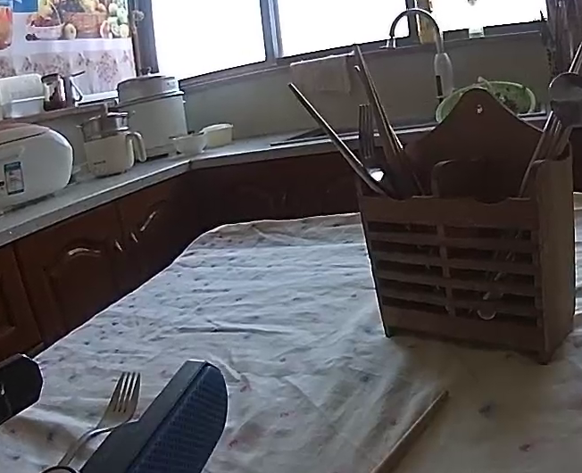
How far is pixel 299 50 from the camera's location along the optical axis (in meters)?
2.271

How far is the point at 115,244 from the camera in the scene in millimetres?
1437

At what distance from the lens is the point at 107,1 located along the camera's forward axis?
2.288 metres

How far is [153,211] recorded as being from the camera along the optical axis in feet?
5.198

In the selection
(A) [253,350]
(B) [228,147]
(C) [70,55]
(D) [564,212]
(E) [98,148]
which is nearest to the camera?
(D) [564,212]

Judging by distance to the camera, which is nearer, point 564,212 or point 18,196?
point 564,212

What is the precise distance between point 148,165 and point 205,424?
1.764 meters

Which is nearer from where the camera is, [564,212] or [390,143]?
[564,212]

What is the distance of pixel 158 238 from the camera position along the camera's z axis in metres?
1.592

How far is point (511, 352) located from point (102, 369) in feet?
1.153

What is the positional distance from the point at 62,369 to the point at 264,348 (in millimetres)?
206

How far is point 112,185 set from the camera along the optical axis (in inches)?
59.28

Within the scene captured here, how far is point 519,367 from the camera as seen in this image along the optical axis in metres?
0.341

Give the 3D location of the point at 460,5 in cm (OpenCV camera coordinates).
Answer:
(60.9, -88.3, 189.2)

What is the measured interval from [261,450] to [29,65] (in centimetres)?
203.4

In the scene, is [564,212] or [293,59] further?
[293,59]

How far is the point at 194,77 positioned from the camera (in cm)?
238.6

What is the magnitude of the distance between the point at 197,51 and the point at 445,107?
1339 mm

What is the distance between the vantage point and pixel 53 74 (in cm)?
191.7

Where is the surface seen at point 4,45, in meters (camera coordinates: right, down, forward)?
(-1.130, -0.663, 1.791)

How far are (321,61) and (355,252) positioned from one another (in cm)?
150.0

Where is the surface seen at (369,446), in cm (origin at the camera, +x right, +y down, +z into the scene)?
(4.1, 12.3, 30.5)

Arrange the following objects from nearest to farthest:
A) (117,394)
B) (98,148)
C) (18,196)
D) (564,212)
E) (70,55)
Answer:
(564,212), (117,394), (18,196), (98,148), (70,55)
